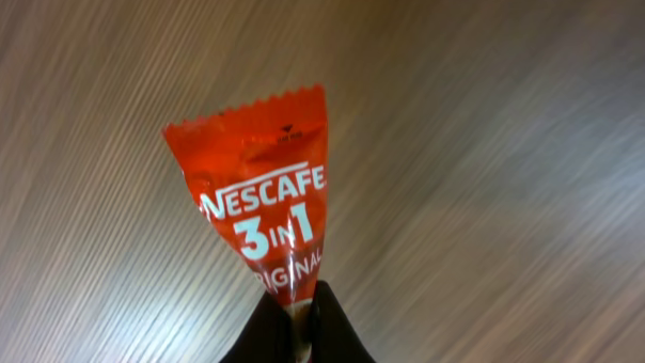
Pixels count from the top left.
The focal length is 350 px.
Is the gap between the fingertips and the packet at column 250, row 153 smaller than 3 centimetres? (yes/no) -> no
